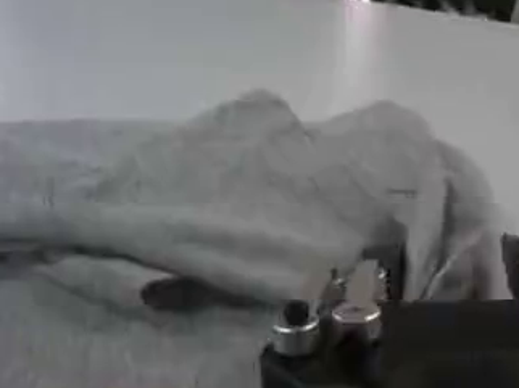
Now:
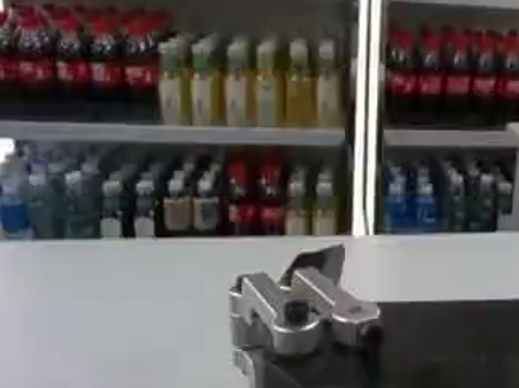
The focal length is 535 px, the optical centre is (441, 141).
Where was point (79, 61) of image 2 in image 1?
out of view
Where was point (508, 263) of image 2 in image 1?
[505, 41]
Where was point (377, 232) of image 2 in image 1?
hidden
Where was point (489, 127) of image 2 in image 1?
out of view
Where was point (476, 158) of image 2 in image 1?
out of view
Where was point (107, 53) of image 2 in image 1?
out of view
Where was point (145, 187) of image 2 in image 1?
out of view
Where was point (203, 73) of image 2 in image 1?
out of view
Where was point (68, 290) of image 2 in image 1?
out of view
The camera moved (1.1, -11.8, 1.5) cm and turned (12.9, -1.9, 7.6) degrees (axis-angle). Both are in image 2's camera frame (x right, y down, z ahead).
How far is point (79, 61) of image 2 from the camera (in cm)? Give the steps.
Match in image 1: out of view, so can't triangulate
Depth ≈ 120.1 cm
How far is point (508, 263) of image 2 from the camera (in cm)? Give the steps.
Match in image 1: (505, 41)
Lens distortion: small
With the camera's turn undone = (505, 41) rotated by (-12.9, 1.9, -7.6) degrees = (516, 153)
Shift in y = 153 - 263 = -110 px
Pixels from centre = 153 - 141 = 12 px
Depth = (focal length * move down - pixels from centre * move ahead) / shift = (535 * (-11.8) - 12 * 1.5) / (-110) = (-6313 - 18) / (-110) = -6331 / (-110) = 57.6 cm
